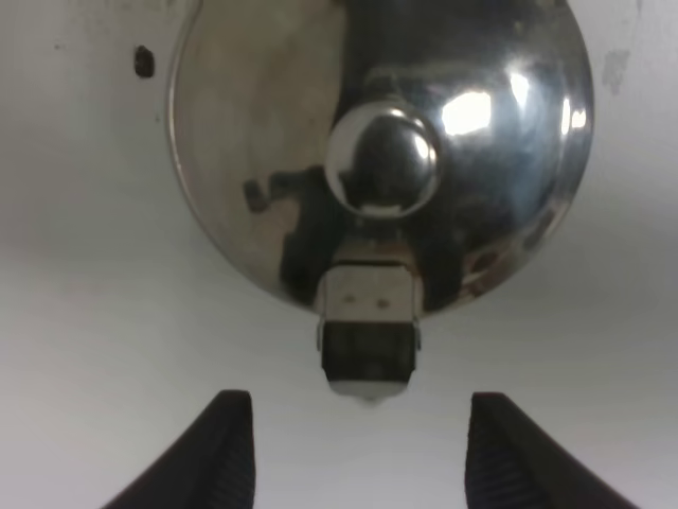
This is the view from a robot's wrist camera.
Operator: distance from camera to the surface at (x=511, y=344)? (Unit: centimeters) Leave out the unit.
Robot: 18.6
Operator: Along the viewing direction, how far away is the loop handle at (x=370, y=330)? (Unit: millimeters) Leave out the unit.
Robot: 127
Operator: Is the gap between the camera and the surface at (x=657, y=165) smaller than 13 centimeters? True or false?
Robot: False
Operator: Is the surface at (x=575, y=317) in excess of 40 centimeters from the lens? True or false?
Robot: False
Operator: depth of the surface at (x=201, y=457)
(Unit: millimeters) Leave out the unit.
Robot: 92
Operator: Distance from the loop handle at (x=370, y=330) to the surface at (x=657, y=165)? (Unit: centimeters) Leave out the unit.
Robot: 9.2
